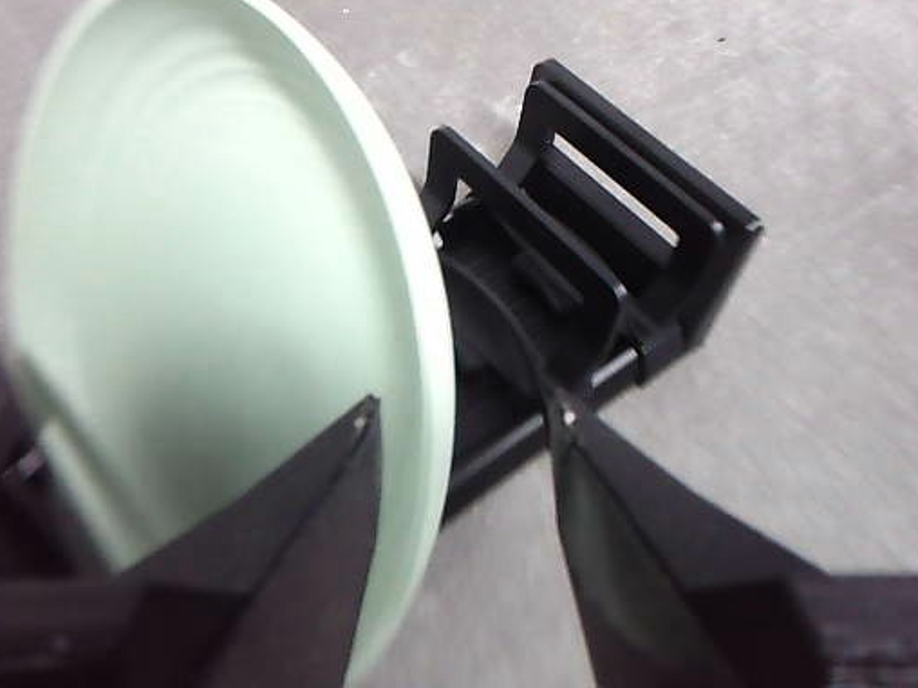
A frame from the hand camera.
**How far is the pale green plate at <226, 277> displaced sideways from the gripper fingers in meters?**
left by 0.066 meters

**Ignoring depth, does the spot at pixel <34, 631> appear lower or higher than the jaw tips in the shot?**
lower

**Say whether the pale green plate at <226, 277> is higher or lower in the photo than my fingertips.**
higher

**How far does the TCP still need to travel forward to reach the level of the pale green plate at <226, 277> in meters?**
0.094 meters

